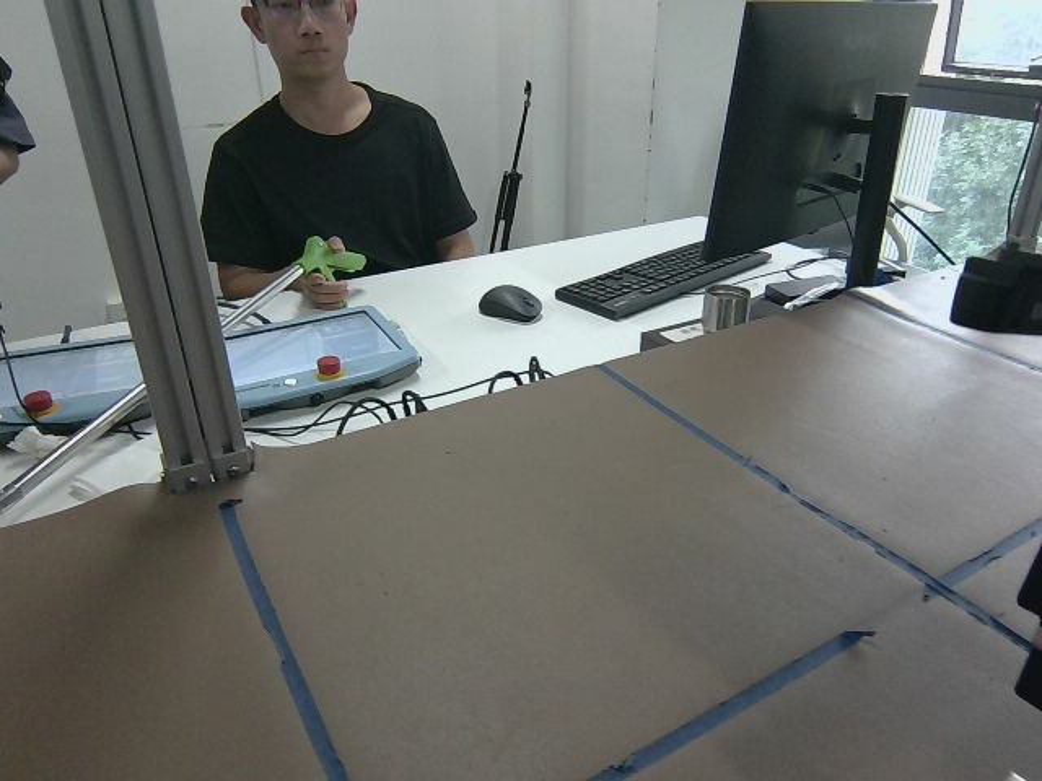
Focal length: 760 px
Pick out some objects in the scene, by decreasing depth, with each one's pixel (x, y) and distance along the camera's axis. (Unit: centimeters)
1. black keyboard: [640, 285]; 127.7 cm
2. black computer mouse: [513, 303]; 119.6 cm
3. black computer monitor: [816, 113]; 103.3 cm
4. silver metal cup: [725, 306]; 95.7 cm

